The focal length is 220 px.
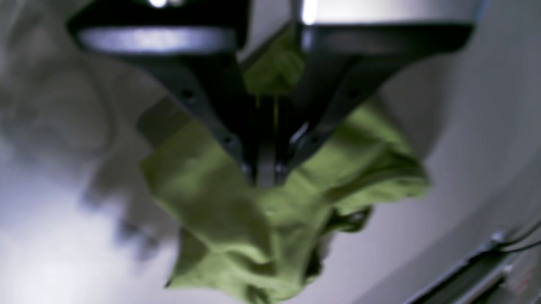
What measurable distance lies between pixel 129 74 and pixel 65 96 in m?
0.042

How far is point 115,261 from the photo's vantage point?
0.668ft

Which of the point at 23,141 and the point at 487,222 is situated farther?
the point at 487,222

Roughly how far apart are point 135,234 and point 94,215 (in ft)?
0.118

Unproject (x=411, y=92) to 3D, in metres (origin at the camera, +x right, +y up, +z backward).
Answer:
(0.141, 0.058, -0.224)

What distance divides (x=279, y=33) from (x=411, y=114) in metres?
0.160

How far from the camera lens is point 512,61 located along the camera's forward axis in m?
0.248

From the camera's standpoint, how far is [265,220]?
182mm

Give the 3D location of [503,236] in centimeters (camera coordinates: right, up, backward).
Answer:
(37.9, -13.9, -35.7)

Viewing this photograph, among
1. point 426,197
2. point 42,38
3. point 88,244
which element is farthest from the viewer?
point 426,197

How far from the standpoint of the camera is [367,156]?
175 mm

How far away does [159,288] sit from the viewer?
0.739 feet

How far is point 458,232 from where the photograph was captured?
1.046 feet

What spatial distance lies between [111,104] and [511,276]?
63.1cm

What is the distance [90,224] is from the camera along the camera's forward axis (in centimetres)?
18.6

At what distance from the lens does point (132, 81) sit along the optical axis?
158 millimetres

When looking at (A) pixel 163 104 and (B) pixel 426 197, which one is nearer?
(A) pixel 163 104

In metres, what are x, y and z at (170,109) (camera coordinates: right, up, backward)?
(-0.078, 0.032, -0.170)

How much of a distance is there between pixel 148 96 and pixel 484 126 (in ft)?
1.171

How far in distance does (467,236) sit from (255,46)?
1.295ft

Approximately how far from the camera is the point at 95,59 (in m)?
0.149

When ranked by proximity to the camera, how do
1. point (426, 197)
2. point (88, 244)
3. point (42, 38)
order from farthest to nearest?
1. point (426, 197)
2. point (88, 244)
3. point (42, 38)

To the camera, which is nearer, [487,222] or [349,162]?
[349,162]
